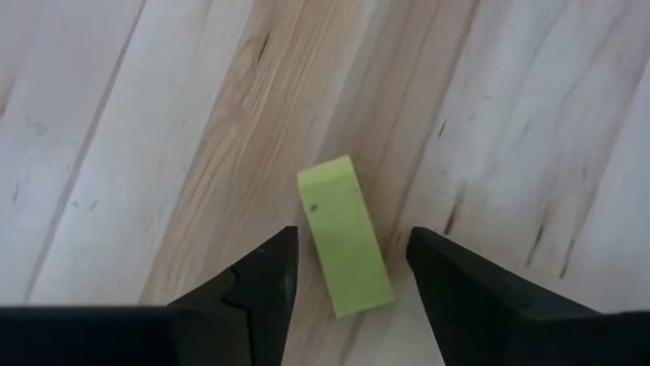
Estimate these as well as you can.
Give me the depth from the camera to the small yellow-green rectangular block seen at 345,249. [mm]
100mm
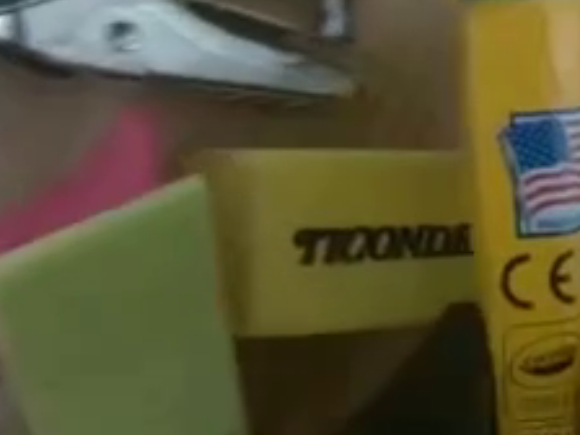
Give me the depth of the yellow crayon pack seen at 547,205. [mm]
84mm
